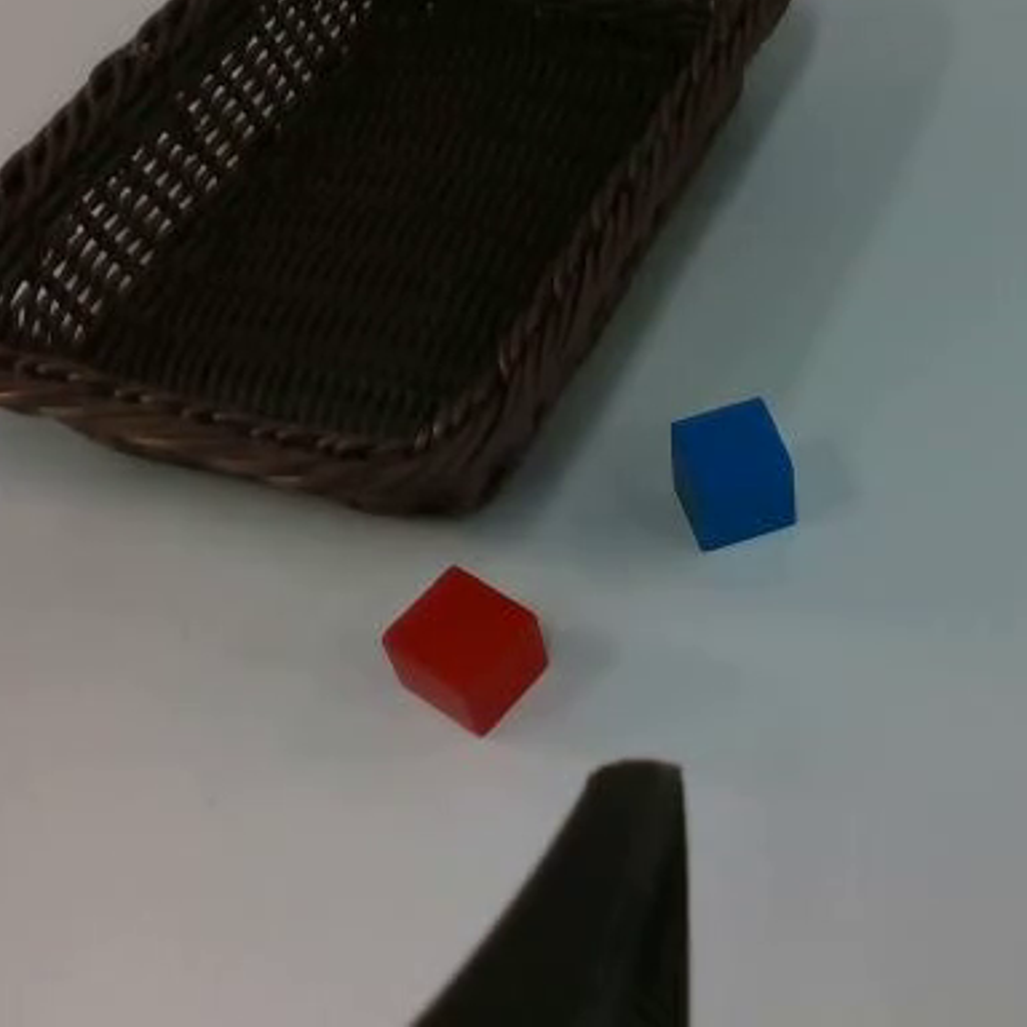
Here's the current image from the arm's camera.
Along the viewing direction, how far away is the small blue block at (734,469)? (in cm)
Approximately 46.3 centimeters.

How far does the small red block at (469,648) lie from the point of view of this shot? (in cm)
Approximately 43.1 centimeters.

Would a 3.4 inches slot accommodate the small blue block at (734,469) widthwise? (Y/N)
Y.

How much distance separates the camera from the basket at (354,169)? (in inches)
Approximately 22.9 inches.

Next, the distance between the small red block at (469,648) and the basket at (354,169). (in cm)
Approximately 22.3 centimeters.

